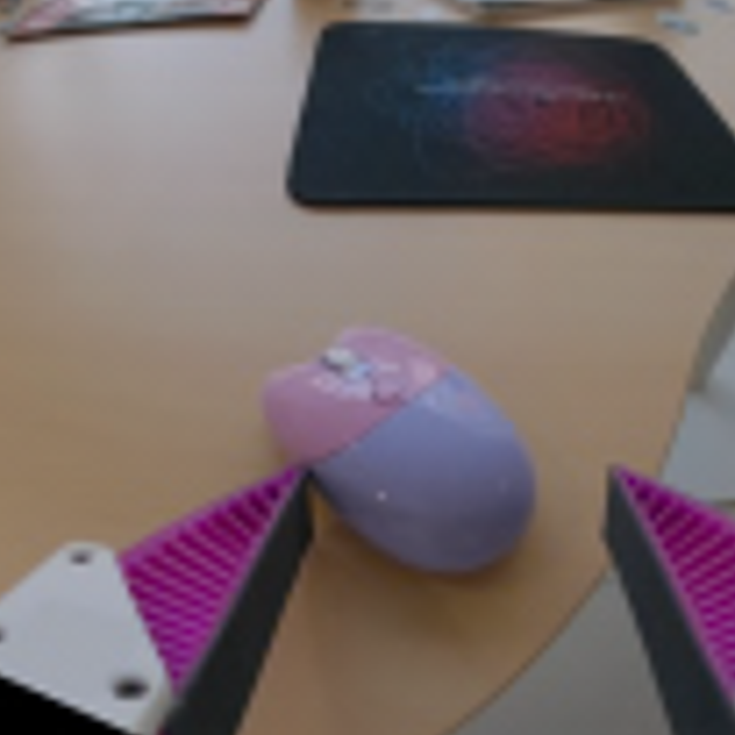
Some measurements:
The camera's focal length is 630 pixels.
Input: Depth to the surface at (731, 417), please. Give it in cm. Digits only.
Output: 110.2
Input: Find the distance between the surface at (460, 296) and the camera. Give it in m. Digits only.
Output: 0.271
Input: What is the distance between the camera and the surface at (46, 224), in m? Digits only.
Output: 0.306
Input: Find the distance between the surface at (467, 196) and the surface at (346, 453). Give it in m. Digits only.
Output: 0.180
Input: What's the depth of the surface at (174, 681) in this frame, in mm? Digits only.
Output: 82
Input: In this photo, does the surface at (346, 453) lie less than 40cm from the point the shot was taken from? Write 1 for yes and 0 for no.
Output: 1
